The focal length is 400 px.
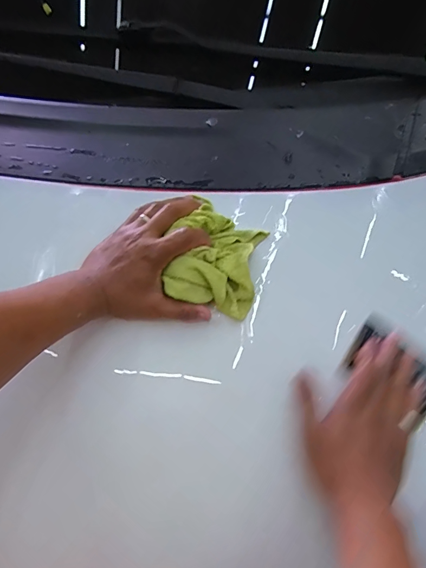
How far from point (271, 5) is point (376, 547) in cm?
252.5

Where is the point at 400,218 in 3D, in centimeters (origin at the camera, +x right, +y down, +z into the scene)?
(23.5, -8.2, 49.8)

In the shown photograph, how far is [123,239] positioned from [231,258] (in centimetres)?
12.5

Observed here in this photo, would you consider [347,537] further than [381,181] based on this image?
No

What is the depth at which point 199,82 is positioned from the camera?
2.081ft

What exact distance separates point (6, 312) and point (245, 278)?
238 millimetres

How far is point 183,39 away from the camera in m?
0.63

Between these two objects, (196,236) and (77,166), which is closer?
(196,236)

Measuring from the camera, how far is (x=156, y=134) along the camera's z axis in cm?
56.3

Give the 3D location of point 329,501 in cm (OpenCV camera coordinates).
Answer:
(10.8, 20.1, 36.8)

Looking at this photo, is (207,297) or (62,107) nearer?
(207,297)

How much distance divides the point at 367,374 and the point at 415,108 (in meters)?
0.39

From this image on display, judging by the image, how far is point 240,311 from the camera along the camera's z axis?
17.95 inches

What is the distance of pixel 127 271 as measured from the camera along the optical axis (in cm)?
42.8

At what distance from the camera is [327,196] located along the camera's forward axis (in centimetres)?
50.7

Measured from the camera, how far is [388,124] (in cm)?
54.3

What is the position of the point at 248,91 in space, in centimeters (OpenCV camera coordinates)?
(5.7, -30.9, 63.8)

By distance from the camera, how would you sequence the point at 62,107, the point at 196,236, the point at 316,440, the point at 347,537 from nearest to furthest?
the point at 347,537
the point at 316,440
the point at 196,236
the point at 62,107

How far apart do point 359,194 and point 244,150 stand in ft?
0.53

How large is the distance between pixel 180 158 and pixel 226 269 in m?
0.19

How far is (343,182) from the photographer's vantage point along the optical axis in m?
0.51

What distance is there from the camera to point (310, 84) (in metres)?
0.63

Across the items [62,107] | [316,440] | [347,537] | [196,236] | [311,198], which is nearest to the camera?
[347,537]
